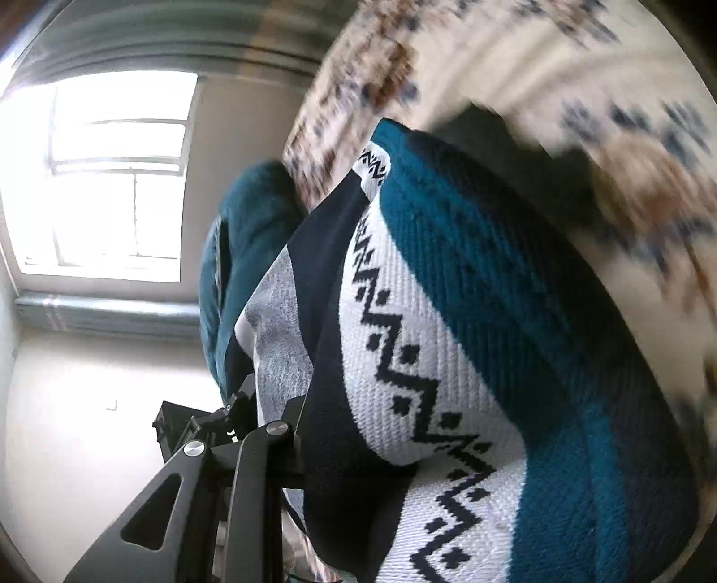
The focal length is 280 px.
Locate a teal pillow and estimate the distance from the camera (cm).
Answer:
[242, 233], 69.1 cm

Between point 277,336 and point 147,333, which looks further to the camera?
point 147,333

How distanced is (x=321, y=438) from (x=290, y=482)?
2.2 centimetres

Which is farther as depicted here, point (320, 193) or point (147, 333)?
point (147, 333)

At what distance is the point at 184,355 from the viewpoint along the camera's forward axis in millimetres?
1912

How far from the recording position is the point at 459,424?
0.052 m

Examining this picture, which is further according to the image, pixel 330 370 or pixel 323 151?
pixel 323 151

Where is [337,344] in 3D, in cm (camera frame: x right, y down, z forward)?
(-0.5, 1.0, 7.1)

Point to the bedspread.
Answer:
[582, 67]

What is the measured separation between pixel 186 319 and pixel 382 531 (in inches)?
91.24

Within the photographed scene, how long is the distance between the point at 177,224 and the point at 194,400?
1277 millimetres

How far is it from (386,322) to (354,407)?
0.021 metres

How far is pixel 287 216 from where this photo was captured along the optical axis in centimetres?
72.8

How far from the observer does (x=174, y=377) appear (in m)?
1.716

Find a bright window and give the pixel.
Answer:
[103,179]

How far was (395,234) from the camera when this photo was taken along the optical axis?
6.6cm

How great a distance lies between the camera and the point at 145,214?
4.720 ft

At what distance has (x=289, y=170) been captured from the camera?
94.4 centimetres

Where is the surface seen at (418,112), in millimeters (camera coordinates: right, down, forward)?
(102, -325, 374)

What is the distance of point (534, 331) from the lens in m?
0.050
